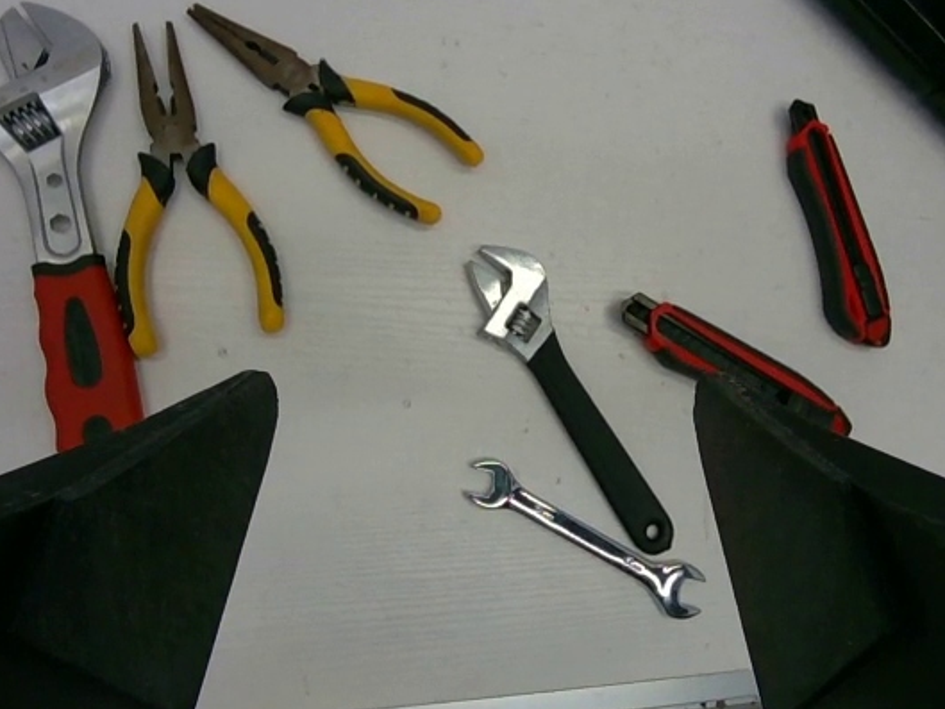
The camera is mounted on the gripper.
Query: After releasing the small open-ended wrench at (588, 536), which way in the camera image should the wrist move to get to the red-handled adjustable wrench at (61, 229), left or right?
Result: left
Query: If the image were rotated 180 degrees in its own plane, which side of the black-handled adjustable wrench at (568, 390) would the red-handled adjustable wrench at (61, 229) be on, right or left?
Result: right
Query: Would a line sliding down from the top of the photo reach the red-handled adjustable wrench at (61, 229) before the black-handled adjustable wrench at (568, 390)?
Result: yes
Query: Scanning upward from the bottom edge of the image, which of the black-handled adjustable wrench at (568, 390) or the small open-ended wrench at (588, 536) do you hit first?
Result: the small open-ended wrench
